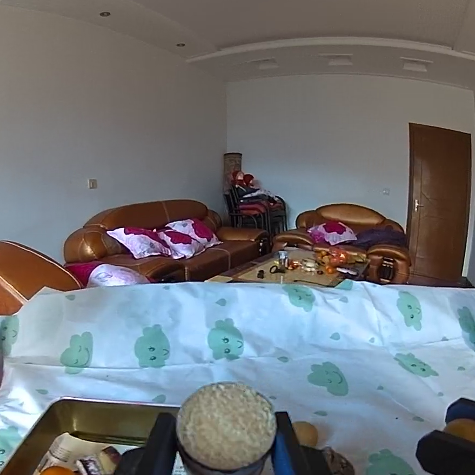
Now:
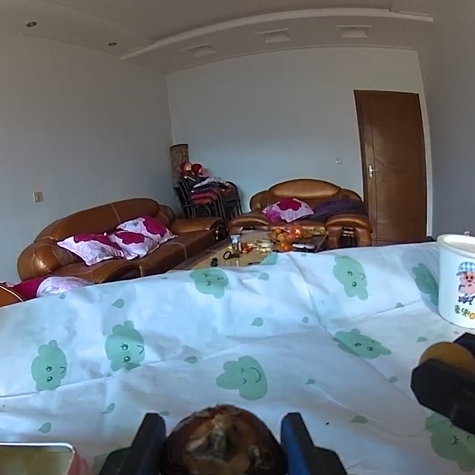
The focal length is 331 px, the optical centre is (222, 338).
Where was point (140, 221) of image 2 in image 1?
[189, 223]
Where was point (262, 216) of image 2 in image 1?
[306, 235]
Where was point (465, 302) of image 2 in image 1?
out of view
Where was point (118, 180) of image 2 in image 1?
[171, 179]
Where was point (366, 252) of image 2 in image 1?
[421, 290]
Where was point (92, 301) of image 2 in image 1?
[196, 296]
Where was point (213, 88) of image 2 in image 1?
[272, 102]
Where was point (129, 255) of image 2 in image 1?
[176, 255]
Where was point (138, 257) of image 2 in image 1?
[184, 258]
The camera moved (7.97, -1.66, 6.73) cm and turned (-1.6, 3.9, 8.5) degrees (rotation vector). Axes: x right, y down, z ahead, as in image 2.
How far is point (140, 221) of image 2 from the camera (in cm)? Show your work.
In image 1: (189, 223)
Lens distortion: too large to triangulate
Estimated depth ~ 298.6 cm
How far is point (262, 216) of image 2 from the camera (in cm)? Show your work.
In image 1: (306, 235)
Lens distortion: too large to triangulate
Estimated depth ~ 343.5 cm
